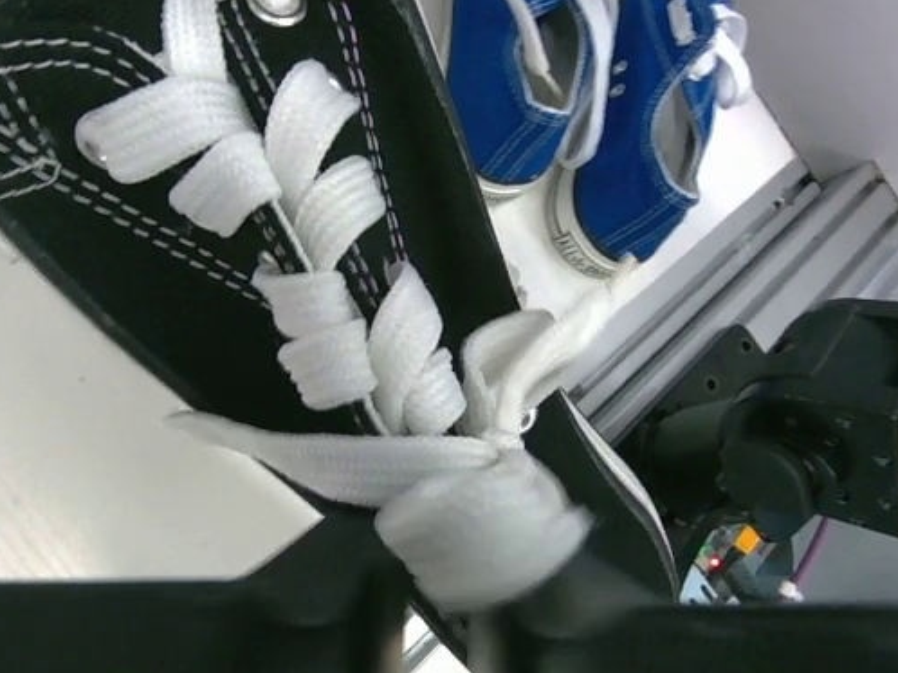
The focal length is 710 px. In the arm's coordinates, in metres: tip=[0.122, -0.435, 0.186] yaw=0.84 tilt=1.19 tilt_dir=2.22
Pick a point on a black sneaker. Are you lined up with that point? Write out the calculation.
Black sneaker: pixel (204, 132)
Going straight down, the gripper lands at: (272, 517)
Gap right in the image ≈ -0.056 m
Gap up in the image ≈ 0.038 m
Image right, in the arm's axes = (cos(yaw), sin(yaw)) = (cos(0.84), sin(0.84)) = (0.667, 0.745)
Image up, in the arm's axes = (-sin(yaw), cos(yaw)) = (-0.745, 0.667)
Move = gap right * image right + gap up * image up = -0.056 * (0.667, 0.745) + 0.038 * (-0.745, 0.667) = (-0.066, -0.016) m
Target = tip + move = (0.122, -0.435) + (-0.066, -0.016) = (0.056, -0.451) m
Length of the move = sqrt((-0.066)^2 + (-0.016)^2) = 0.068 m
Lined up (within 0.02 m)? 0.068 >= 0.02, so no
